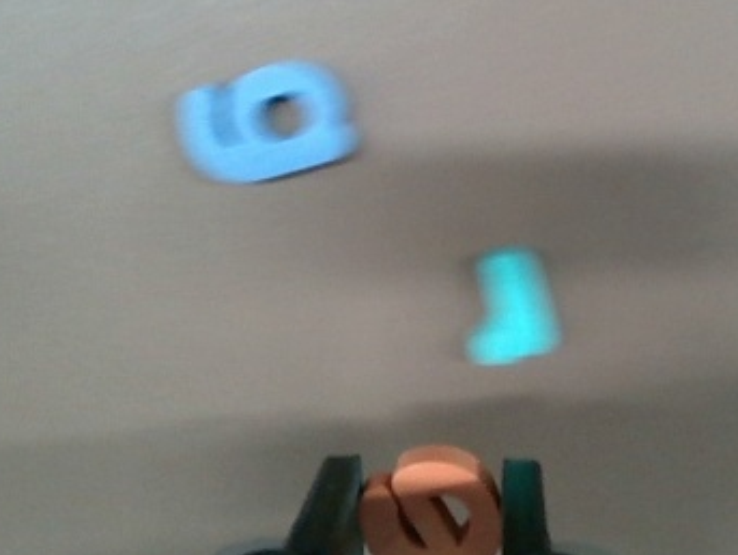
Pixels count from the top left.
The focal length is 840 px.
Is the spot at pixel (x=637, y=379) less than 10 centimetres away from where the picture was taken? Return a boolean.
false
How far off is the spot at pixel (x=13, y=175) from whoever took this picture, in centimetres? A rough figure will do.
approximately 20 centimetres
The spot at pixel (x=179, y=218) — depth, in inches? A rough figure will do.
approximately 8 inches
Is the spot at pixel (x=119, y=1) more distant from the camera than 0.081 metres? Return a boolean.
true
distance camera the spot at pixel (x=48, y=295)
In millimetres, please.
approximately 203 millimetres
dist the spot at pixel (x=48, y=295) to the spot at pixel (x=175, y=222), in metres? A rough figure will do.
approximately 0.03 metres
